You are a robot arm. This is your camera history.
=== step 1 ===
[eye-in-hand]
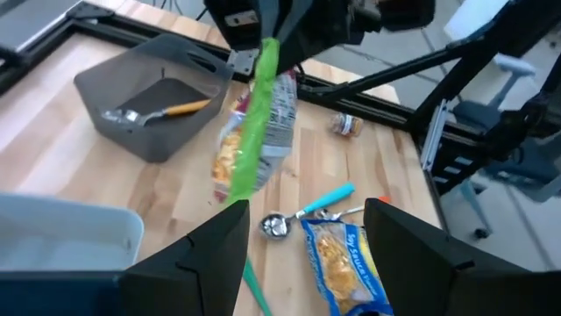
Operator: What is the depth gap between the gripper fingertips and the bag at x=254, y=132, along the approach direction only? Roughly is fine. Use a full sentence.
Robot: The bag at x=254, y=132 lies ahead of the gripper tips, along the gripper axis, by 10 centimeters.
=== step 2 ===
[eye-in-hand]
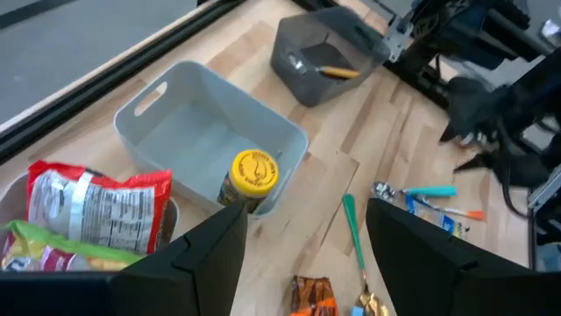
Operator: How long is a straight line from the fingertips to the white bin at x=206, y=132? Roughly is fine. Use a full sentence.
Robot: Right now, the white bin at x=206, y=132 is 33 centimeters from the gripper tips.
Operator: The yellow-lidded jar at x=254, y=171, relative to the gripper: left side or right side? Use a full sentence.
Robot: Aligning the TCP with the yellow-lidded jar at x=254, y=171 requires a shift to the left.
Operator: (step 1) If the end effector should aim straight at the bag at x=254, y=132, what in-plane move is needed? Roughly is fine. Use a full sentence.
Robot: The gripper is lined up with the bag at x=254, y=132 once it moves 3 centimeters to the left and 1 centimeter up.
